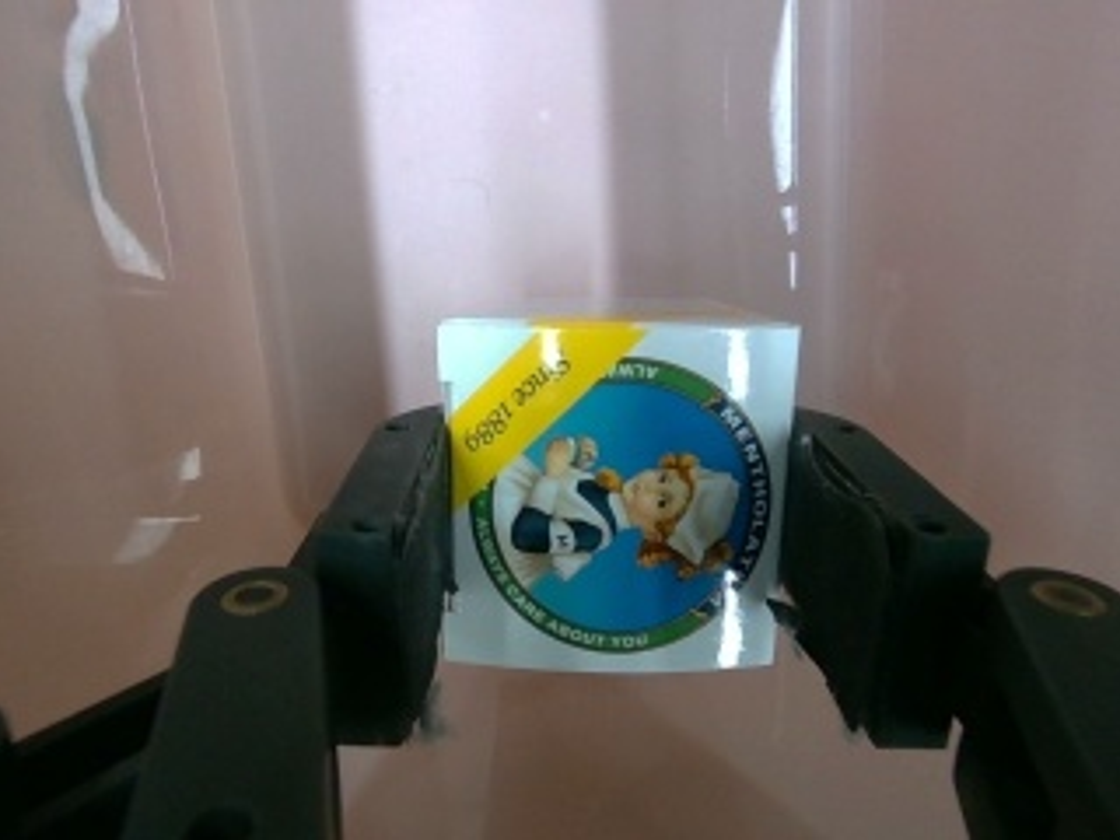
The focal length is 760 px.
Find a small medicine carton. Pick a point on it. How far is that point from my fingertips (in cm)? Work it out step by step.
Where the fingertips would meet: at (605, 464), depth: about 11.2 cm
Small medicine carton: at (621, 411), depth: about 9.1 cm
Forward = object depth - fingertip depth = 9.1 - 11.2 = -2.1 cm
Right of the fingertips: about 0.0 cm
Down from the fingertips: about -0.8 cm
Straight-line distance = sqrt(forward^2 + right^2 + down^2) = sqrt((-2.1)^2 + 0.0^2 + (-0.8)^2) = 2.2 cm
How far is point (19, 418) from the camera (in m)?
0.184
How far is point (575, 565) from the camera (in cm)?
9.3
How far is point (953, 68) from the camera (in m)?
0.177
